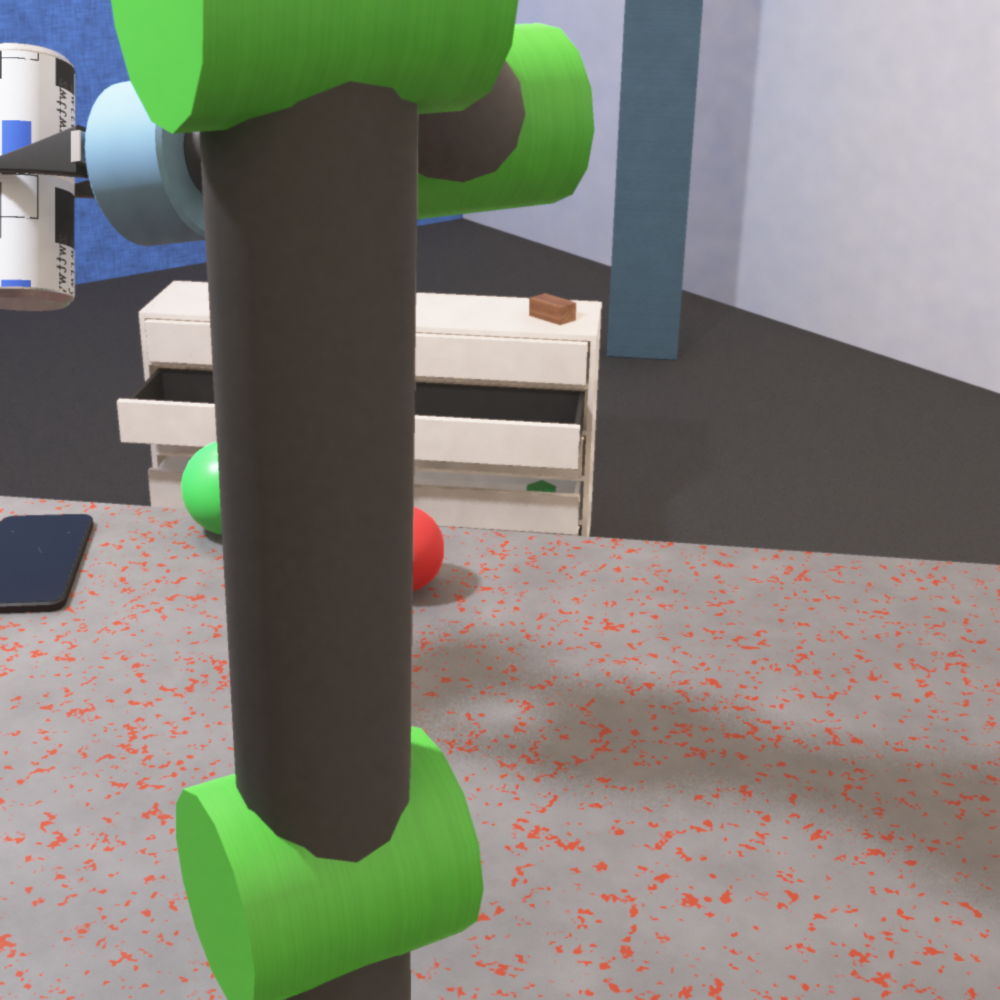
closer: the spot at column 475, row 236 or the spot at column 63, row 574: the spot at column 63, row 574
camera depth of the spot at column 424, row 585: 1038 mm
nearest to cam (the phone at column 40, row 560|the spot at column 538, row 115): the spot at column 538, row 115
